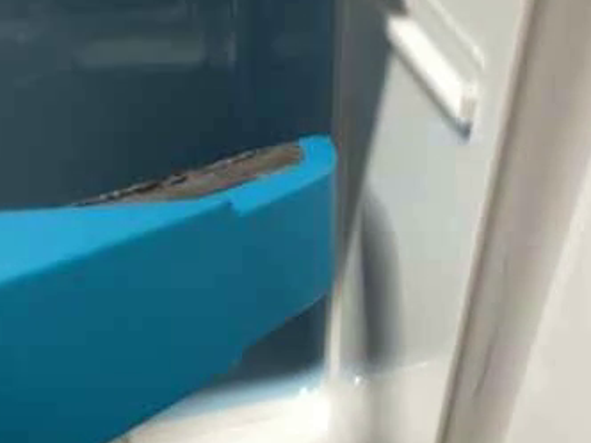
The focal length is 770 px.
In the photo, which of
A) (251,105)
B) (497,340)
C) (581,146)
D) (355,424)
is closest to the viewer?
(581,146)

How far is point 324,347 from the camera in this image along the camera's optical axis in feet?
0.949

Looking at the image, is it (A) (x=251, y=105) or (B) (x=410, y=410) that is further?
(A) (x=251, y=105)

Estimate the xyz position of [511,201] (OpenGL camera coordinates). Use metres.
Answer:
(0.039, 0.004, -0.137)

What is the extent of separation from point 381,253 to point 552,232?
0.227 feet

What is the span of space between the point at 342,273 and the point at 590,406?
0.115m

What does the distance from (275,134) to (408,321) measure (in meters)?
0.076

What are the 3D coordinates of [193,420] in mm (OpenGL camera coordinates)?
(-37, -73, -283)

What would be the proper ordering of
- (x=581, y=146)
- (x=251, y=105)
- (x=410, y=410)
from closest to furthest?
(x=581, y=146) → (x=410, y=410) → (x=251, y=105)

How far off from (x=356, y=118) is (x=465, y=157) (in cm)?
6.8

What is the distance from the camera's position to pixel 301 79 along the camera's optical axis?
0.227 meters

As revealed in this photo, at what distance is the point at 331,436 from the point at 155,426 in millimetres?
63

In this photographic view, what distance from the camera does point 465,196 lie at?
5.71 inches

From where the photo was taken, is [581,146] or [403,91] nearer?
[581,146]

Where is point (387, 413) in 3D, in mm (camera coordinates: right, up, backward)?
(27, -57, -223)

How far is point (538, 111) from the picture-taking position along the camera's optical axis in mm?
126

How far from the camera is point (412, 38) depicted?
0.159 m

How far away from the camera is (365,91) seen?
0.197 metres

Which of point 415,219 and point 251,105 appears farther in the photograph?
point 251,105

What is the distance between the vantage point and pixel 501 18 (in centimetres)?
12.3

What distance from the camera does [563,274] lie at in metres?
0.140

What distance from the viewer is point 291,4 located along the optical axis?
216 mm
